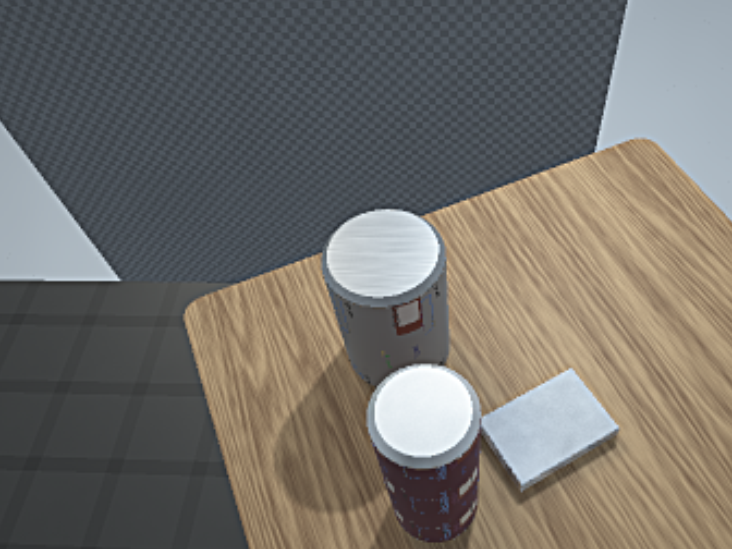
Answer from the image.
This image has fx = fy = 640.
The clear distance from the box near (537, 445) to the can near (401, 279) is 5cm.
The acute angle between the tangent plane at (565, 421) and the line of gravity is 90 degrees.
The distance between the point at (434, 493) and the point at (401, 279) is 12cm.
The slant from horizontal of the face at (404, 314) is 89 degrees.
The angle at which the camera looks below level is 51 degrees.
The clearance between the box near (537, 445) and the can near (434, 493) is 2cm.
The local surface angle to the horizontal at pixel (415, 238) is 0 degrees.
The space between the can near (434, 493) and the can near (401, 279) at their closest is 5cm.
